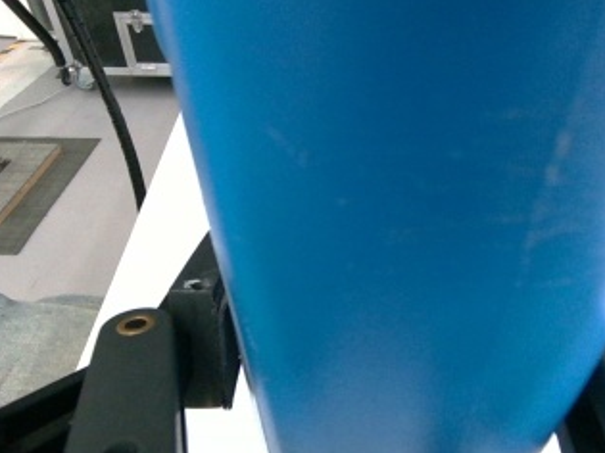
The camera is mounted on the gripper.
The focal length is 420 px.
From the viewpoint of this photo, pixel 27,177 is 1.4 meters away.
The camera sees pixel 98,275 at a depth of 1.1 meters.
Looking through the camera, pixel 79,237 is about 1.2 meters away.
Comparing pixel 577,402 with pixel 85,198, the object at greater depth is pixel 85,198.
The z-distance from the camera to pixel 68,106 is 1.8 meters.
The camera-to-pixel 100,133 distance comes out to 1.6 meters.
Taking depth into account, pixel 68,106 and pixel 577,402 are 2.1 meters apart.
